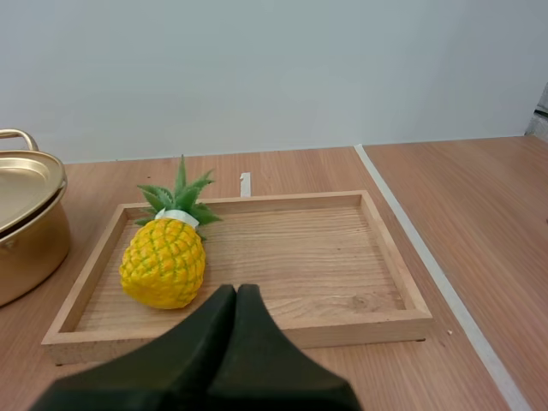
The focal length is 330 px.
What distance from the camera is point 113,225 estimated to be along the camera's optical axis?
1.046 ft

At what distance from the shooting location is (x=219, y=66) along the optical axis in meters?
0.41

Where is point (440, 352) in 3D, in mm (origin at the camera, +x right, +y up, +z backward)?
(113, -99, -227)

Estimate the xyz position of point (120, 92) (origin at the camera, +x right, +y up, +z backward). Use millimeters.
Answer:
(-200, 149, -423)

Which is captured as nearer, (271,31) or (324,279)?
(324,279)

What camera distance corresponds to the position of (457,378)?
21.2 cm

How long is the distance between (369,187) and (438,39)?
0.21 m

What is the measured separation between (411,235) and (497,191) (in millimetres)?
143

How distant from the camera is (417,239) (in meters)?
0.32

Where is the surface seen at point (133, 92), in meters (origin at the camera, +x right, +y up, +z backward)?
(-0.184, 0.150, -0.424)

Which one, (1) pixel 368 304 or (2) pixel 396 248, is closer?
(1) pixel 368 304

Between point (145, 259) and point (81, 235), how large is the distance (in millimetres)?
167

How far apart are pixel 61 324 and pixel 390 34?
1.475 feet

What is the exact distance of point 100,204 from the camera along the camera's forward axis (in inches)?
15.24

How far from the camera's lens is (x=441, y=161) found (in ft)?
1.46

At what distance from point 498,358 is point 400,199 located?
0.19m

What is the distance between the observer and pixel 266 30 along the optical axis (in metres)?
0.39

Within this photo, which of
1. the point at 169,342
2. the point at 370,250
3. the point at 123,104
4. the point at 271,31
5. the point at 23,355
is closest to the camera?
the point at 169,342

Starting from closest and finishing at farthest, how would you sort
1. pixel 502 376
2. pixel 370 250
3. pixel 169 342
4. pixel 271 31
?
pixel 169 342 → pixel 502 376 → pixel 370 250 → pixel 271 31

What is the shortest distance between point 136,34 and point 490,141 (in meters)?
0.50

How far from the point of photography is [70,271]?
301mm

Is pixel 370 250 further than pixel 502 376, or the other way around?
pixel 370 250

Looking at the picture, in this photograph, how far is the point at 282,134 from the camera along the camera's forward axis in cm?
47.1
